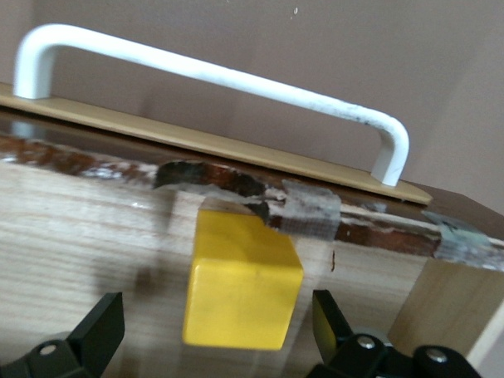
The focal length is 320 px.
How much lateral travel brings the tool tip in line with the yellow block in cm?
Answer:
1.3 centimeters right
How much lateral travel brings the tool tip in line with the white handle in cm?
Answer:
6.3 centimeters left
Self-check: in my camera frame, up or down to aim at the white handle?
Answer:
Up
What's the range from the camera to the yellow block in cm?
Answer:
13.4 centimeters
